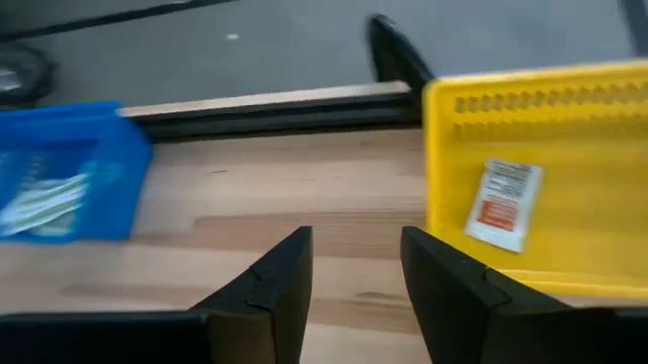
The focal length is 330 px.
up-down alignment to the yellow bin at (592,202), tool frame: down 2.3 centimetres
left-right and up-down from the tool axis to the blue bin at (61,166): left 28.0 centimetres, then down 4.4 centimetres
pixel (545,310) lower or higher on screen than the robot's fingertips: lower
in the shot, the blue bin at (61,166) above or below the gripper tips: above
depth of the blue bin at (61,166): 32.8 centimetres
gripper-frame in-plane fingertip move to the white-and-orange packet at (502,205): right 9.8 centimetres, then down 3.0 centimetres
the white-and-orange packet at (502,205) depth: 20.6 centimetres
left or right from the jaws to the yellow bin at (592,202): right
